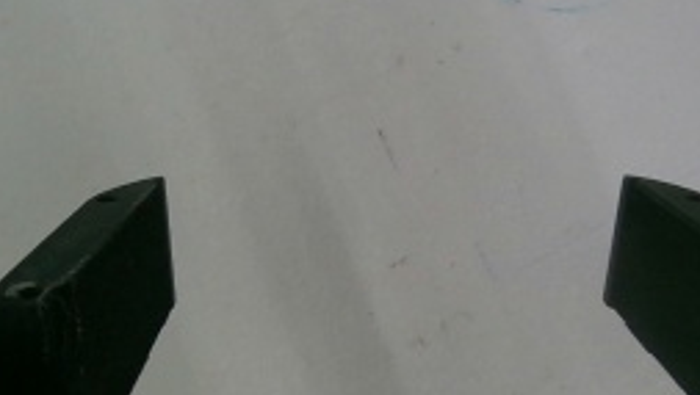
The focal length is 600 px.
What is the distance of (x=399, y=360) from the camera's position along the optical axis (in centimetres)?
20.5

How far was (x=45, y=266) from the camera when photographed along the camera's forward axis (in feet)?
0.231

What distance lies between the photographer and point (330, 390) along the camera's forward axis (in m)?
0.202

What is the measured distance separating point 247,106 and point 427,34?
0.070 meters

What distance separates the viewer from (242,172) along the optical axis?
205 millimetres

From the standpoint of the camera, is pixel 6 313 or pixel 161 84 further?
pixel 161 84

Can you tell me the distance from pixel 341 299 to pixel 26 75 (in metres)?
0.131

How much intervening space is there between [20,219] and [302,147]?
97 millimetres

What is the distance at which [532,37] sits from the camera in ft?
0.724

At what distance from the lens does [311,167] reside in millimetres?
208

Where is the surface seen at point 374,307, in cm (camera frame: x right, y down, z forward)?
(0.8, 3.7, 20.6)

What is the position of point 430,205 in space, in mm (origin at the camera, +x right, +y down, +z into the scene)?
(28, 3, 211)

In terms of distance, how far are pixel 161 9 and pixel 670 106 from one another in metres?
0.188

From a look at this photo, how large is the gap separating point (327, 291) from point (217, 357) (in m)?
0.042

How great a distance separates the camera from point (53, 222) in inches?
7.74

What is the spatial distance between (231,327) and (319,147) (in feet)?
0.222

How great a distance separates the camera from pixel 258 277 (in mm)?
203

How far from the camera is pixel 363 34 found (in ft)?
0.701

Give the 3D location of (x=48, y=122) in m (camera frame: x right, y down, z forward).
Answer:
(-0.102, -0.025, 0.199)

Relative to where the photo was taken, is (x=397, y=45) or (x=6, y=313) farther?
(x=397, y=45)
